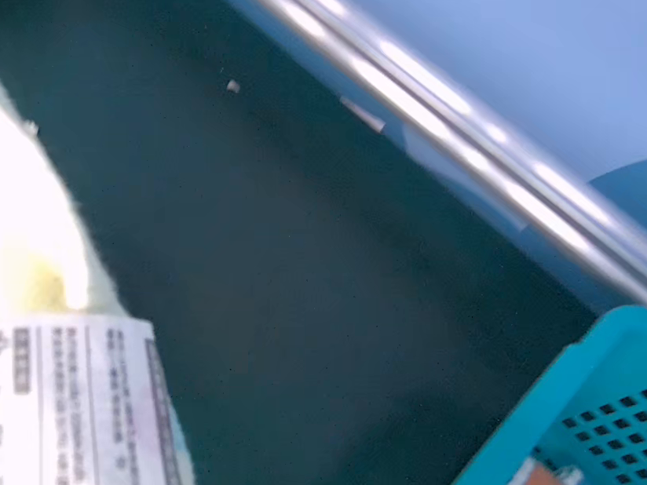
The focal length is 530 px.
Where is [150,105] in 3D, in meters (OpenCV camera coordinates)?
(-0.146, -0.110, 0.434)

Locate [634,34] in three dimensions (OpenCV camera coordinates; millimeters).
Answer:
(175, -115, 395)

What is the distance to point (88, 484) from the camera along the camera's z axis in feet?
0.225

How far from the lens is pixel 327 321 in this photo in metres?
0.408

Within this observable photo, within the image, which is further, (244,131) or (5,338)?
(244,131)

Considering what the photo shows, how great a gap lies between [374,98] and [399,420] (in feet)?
0.839

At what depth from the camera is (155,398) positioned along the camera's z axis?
3.33 inches

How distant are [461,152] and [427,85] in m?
0.053

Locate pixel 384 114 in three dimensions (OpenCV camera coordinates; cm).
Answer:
(4.5, -10.4, 50.5)

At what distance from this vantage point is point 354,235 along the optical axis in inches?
17.72

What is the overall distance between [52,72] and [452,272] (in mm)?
363

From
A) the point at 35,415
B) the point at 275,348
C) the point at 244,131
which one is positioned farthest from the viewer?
the point at 244,131

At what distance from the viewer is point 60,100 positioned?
0.403 metres

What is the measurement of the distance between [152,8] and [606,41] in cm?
34.5

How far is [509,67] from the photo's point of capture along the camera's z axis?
0.445m

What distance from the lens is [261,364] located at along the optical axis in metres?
0.374

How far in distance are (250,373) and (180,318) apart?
60mm

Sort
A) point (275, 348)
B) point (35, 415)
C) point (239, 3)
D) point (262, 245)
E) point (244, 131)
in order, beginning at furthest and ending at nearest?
point (239, 3)
point (244, 131)
point (262, 245)
point (275, 348)
point (35, 415)

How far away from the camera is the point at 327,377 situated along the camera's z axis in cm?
38.9

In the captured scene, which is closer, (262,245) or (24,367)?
(24,367)

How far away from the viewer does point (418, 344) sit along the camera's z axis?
1.404 feet

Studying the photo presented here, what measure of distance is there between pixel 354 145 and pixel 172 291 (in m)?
0.209

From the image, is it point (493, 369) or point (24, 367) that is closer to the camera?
point (24, 367)
